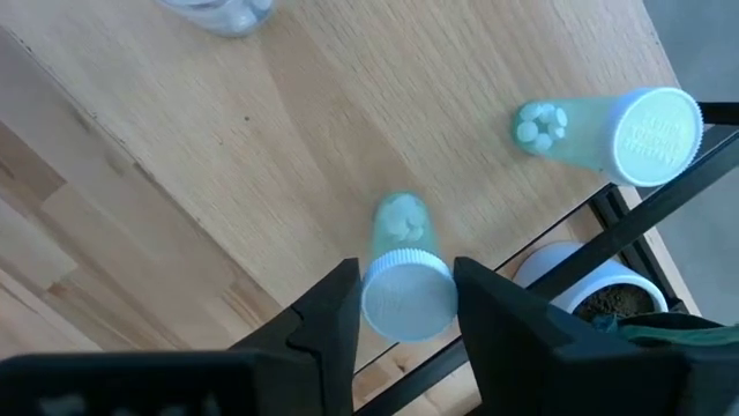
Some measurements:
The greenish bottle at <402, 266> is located 0.7 inches from the end effector's fingertips.
